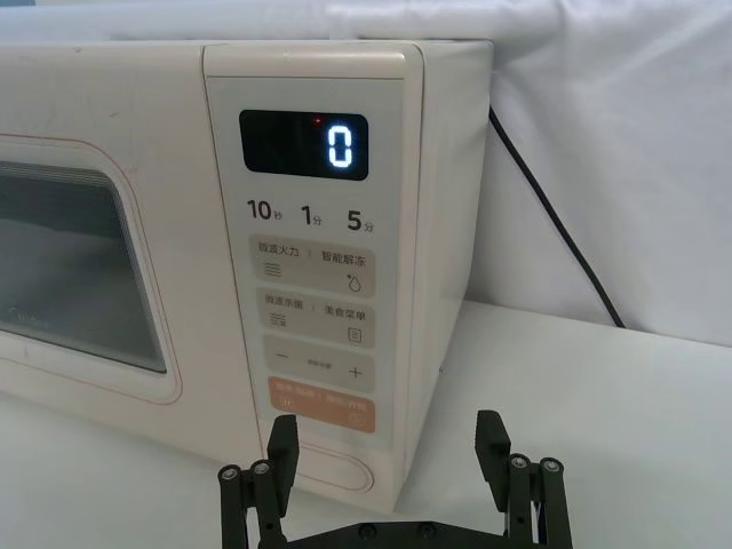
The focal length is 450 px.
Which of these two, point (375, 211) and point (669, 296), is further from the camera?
point (669, 296)

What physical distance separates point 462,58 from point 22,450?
385 millimetres

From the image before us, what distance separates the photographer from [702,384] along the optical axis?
368 millimetres

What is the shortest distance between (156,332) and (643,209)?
39.2 centimetres

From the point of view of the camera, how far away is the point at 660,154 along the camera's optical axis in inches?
14.17

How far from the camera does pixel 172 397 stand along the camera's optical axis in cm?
27.7

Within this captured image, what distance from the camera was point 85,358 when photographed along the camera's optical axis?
29.4 centimetres

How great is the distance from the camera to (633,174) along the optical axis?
376 mm

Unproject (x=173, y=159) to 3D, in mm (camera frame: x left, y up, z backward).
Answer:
(86, 53, -195)

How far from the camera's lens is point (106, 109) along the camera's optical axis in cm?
19.4

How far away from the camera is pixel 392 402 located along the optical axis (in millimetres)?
217

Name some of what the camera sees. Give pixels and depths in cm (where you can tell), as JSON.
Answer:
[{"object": "glowing display", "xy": [304, 146], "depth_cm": 17.2}, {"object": "black cord", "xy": [551, 215]}, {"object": "orange key", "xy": [324, 404], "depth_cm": 23.2}]

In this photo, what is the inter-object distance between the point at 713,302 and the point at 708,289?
1.3 cm

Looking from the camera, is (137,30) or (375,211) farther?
(137,30)

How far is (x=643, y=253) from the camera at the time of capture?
40.5 cm

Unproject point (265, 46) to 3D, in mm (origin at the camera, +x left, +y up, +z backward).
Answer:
(38, 87, -165)

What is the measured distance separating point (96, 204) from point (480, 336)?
33.4cm

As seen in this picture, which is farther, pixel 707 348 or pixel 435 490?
pixel 707 348
